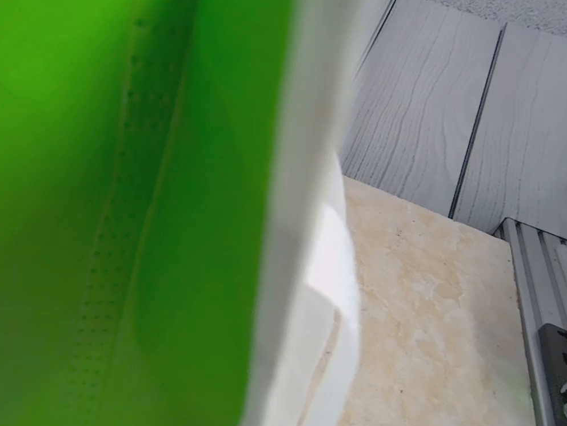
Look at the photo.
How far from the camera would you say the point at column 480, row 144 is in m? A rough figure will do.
0.61
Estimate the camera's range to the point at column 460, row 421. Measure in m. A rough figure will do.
0.35
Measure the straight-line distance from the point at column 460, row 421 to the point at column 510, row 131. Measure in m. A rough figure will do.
0.39
